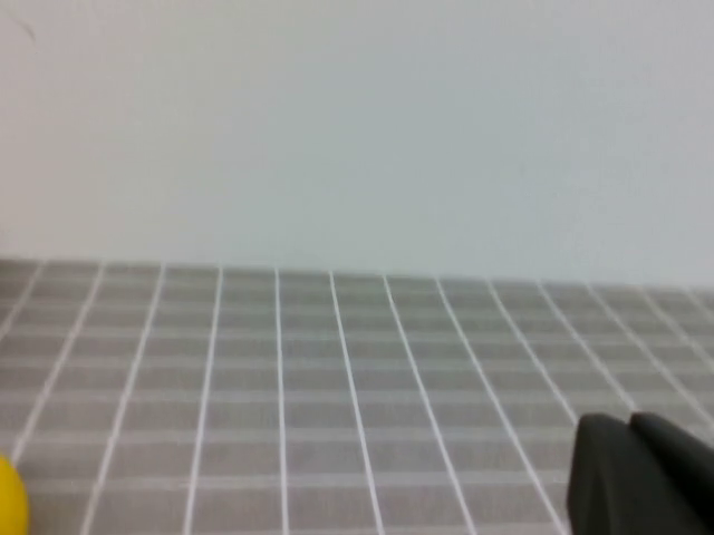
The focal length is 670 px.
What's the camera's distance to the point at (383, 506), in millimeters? approx. 270 millimeters
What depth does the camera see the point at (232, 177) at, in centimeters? approx. 38.5 centimeters
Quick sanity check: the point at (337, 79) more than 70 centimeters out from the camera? nope
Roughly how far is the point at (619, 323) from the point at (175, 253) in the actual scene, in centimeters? approx. 27.4 centimeters
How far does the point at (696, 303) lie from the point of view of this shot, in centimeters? approx. 44.9 centimeters
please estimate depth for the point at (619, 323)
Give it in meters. approx. 0.416 meters
